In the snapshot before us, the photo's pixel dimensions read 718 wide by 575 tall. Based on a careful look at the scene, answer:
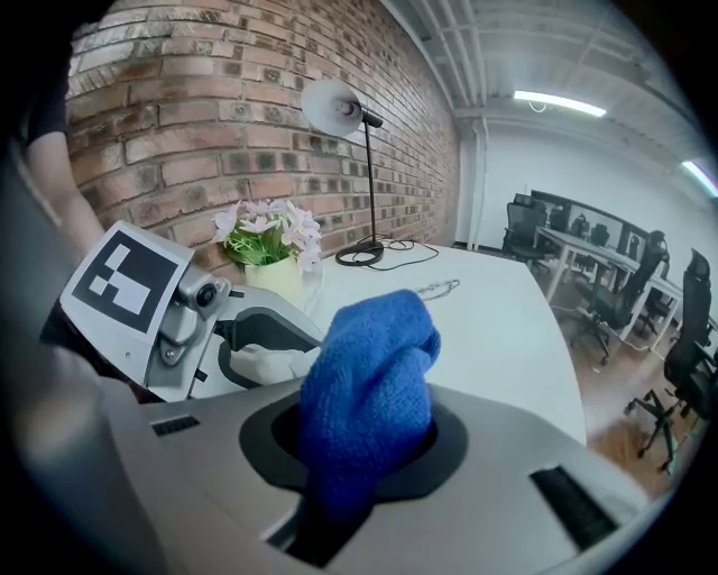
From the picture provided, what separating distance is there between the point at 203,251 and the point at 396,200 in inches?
34.37

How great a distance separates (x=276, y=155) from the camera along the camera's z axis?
32.3 cm

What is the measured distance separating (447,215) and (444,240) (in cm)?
37.8

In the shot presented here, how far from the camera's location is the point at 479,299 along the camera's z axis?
28.6 centimetres

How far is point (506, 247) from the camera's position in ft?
6.177

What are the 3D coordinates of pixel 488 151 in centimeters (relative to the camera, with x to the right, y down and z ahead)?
(236.3, -243.1, 208.1)

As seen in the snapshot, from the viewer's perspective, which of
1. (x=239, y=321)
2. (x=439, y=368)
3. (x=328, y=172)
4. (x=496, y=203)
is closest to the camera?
(x=239, y=321)

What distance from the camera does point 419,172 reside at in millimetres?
1014

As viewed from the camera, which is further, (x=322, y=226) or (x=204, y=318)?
(x=322, y=226)

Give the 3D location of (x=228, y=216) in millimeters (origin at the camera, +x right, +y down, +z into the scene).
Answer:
(-225, -122, 240)

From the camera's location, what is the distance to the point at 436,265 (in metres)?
0.445

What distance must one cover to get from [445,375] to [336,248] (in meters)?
0.502

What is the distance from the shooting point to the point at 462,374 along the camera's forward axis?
0.160 metres

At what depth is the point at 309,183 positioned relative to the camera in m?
0.420

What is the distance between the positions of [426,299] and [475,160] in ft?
12.365

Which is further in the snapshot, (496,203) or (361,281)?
(496,203)

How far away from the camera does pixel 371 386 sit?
0.201 feet

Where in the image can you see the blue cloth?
(370, 381)
